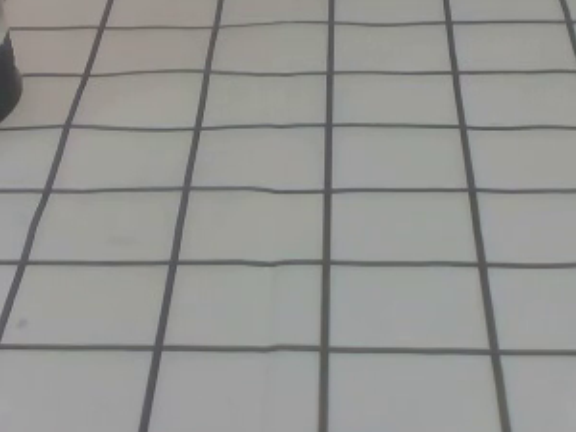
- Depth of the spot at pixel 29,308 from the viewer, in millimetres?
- I'd estimate 347 millimetres.
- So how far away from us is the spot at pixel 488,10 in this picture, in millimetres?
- About 495 millimetres.
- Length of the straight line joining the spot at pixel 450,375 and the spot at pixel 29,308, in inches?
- The distance is about 5.0 inches.
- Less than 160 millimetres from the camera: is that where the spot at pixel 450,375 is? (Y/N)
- N.
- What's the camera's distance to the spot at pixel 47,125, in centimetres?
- About 43.1 centimetres.
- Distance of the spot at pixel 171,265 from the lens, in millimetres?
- Roughly 362 millimetres.
